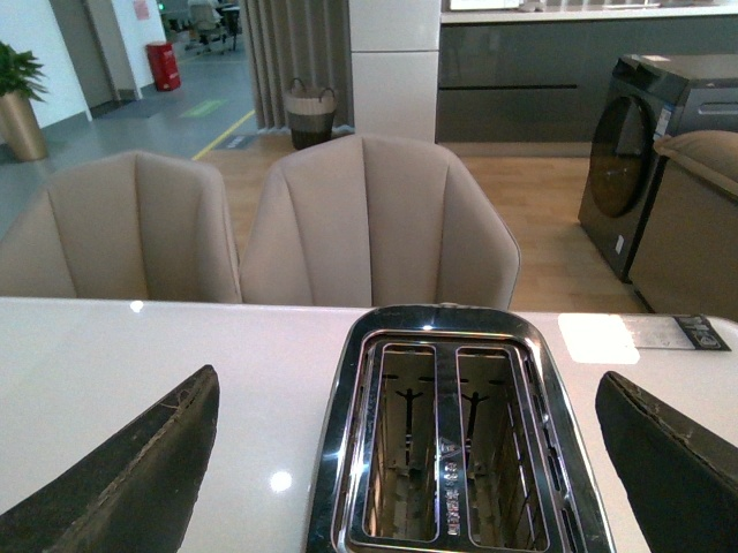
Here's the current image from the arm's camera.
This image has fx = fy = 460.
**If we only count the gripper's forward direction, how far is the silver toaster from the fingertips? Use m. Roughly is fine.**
0.11

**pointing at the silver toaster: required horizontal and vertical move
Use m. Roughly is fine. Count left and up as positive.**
[-0.04, -0.14]

